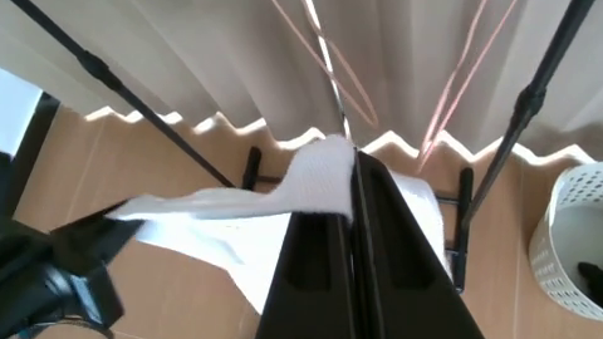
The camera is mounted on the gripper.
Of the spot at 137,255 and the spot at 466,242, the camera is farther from the spot at 137,255.
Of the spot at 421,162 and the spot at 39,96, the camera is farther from the spot at 39,96.
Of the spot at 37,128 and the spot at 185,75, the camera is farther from the spot at 37,128.
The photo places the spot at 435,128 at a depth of 4.2 ft.
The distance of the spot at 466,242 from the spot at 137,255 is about 3.8 ft.
